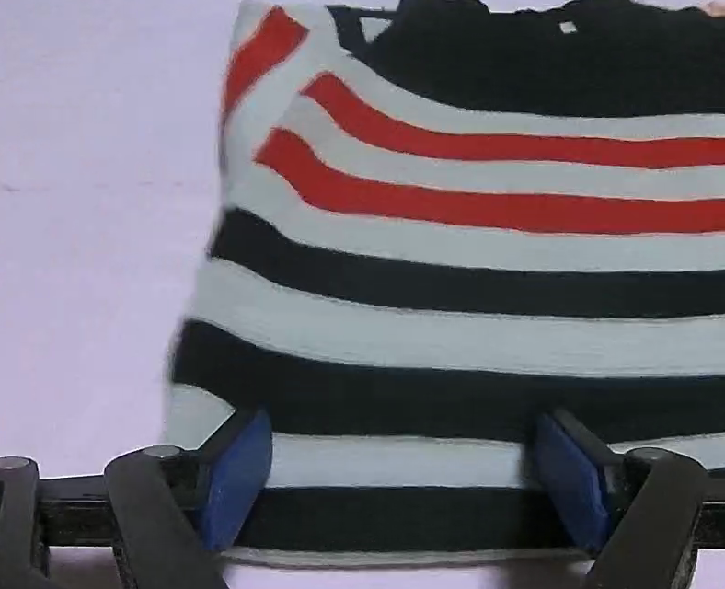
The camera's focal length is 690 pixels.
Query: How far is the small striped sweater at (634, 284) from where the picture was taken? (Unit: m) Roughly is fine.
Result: From where the picture was taken, the small striped sweater at (634, 284) is about 0.18 metres away.
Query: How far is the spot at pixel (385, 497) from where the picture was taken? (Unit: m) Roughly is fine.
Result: From where the picture was taken, the spot at pixel (385, 497) is about 0.15 metres away.
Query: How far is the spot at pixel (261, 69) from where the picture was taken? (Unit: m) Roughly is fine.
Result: From where the picture was taken, the spot at pixel (261, 69) is about 0.28 metres away.
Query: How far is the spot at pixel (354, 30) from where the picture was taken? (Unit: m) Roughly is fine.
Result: From where the picture was taken, the spot at pixel (354, 30) is about 0.30 metres away.
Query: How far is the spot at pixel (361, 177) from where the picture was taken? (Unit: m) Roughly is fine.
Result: From where the picture was taken, the spot at pixel (361, 177) is about 0.23 metres away.
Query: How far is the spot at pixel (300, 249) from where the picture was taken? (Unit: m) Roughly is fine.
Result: From where the picture was taken, the spot at pixel (300, 249) is about 0.21 metres away.
